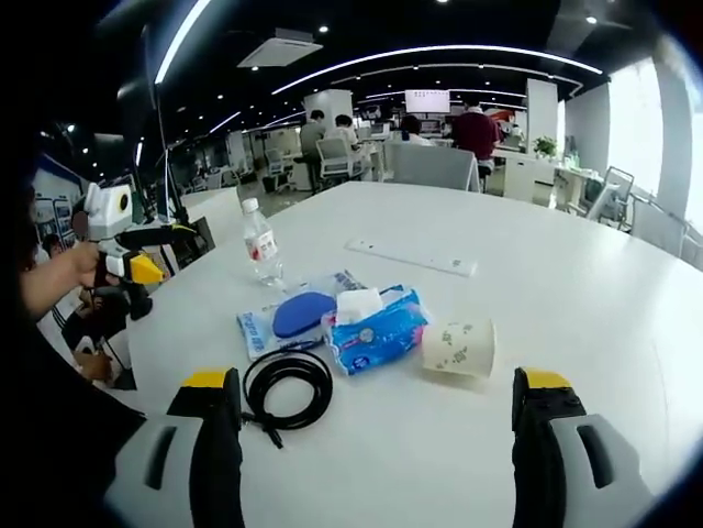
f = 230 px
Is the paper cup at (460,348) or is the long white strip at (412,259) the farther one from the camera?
Of the paper cup at (460,348) and the long white strip at (412,259), the one with the larger depth is the long white strip.

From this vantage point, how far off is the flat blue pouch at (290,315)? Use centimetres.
Along the camera's viewing axis, the flat blue pouch at (290,315) is 36.4 centimetres out.

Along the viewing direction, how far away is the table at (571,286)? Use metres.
The depth of the table at (571,286) is 0.357 metres.

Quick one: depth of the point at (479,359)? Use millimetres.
Along the camera's viewing axis, the point at (479,359) is 223 millimetres out.

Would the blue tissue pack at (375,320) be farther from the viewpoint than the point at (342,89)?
No

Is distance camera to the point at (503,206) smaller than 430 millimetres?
No

